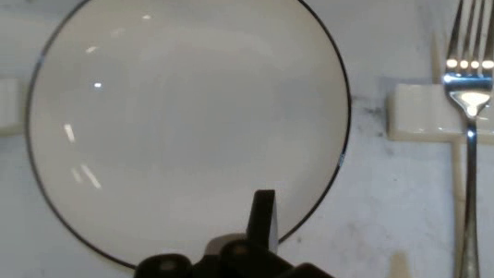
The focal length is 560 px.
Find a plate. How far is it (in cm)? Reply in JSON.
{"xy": [189, 90], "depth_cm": 34.7}
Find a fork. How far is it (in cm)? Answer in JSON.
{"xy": [468, 74], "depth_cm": 33.1}
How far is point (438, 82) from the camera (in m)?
0.347
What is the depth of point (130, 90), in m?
0.345
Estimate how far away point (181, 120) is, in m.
0.342
